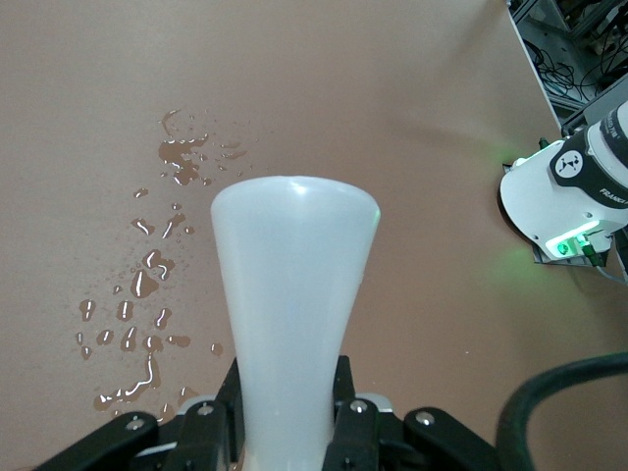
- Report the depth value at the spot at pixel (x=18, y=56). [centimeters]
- 43.0 cm.
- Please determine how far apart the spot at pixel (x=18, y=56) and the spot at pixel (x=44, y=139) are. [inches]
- 4.7 in.
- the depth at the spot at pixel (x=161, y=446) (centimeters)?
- 10.6 cm.
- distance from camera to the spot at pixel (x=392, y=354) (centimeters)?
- 43.4 cm.
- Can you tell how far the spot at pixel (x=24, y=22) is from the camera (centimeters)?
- 45.2 cm.
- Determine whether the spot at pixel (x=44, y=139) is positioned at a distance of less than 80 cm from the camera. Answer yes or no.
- Yes.
